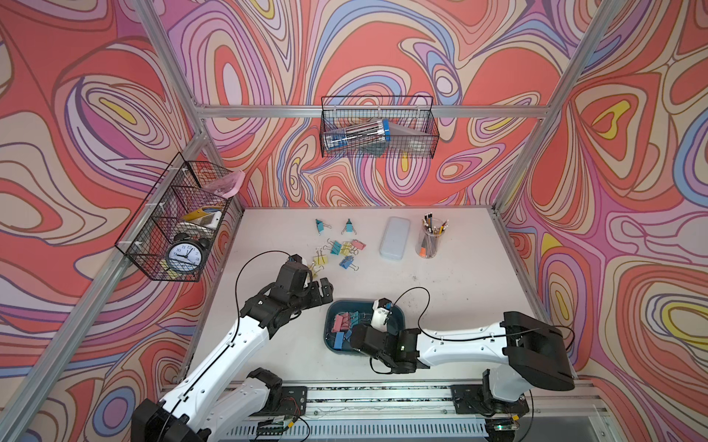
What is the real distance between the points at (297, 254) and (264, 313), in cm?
21.9
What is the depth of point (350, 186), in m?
1.19
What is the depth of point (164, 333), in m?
0.79
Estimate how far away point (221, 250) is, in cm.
110.8
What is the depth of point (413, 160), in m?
1.09
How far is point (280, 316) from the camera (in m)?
0.54
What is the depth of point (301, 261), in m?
0.74
